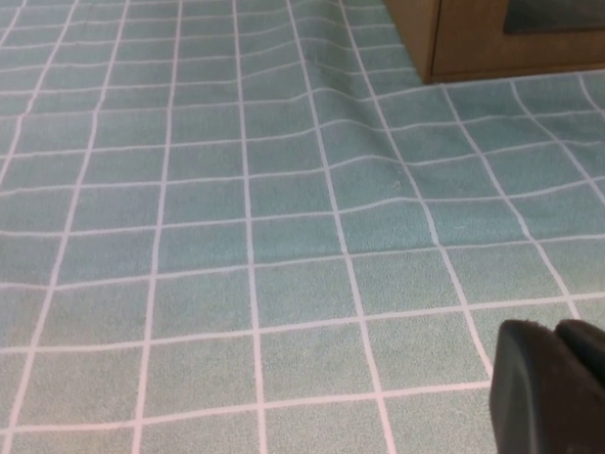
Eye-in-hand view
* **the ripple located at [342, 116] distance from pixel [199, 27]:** 17 centimetres
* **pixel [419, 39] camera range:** 43 centimetres
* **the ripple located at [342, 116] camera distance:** 39 centimetres
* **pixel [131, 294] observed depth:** 29 centimetres
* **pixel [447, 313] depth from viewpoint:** 28 centimetres
